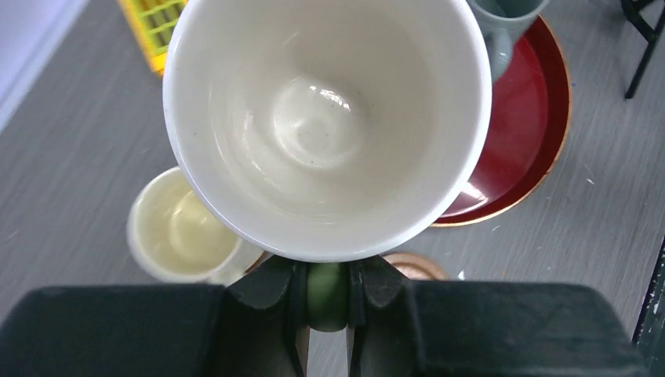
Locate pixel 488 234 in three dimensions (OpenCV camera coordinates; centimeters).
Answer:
(17.0, 4.7, 36.6)

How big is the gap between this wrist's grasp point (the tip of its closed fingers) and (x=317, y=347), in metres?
0.24

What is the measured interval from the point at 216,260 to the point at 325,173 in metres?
0.18

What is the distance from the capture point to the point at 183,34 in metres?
0.08

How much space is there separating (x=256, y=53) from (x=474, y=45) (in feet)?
0.20

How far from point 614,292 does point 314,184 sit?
41.4 cm

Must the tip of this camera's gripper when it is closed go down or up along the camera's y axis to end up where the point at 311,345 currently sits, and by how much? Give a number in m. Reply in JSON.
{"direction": "down", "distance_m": 0.138}

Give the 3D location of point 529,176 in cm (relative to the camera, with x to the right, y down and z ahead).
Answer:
(21.5, -1.6, 36.6)

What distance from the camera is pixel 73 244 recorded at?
34.5cm

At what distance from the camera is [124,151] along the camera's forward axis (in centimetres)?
36.1

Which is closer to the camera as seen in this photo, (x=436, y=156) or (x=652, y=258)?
(x=436, y=156)

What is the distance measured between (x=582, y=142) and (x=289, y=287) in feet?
1.42

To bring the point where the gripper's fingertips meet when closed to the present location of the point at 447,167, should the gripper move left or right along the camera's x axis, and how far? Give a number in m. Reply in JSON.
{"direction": "right", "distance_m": 0.033}

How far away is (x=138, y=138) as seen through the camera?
0.36 meters

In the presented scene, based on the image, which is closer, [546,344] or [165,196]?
[546,344]

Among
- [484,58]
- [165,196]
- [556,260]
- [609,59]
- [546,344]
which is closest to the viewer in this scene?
[546,344]

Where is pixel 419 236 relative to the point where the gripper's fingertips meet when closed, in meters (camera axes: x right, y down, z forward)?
(0.095, 0.031, 0.213)

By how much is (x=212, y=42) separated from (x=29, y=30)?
0.44 meters

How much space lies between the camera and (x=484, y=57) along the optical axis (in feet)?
0.27

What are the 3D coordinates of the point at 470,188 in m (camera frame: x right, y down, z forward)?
(0.152, -0.003, 0.371)

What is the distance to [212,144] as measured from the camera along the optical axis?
0.09 metres

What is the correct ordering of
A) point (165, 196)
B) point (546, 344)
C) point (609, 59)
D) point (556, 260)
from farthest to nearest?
point (609, 59) → point (556, 260) → point (165, 196) → point (546, 344)

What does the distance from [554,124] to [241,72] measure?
1.271 ft

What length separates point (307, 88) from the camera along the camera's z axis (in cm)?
12.3

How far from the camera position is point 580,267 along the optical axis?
0.36m

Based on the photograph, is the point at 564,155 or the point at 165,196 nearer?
the point at 165,196

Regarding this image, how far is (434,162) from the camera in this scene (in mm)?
94
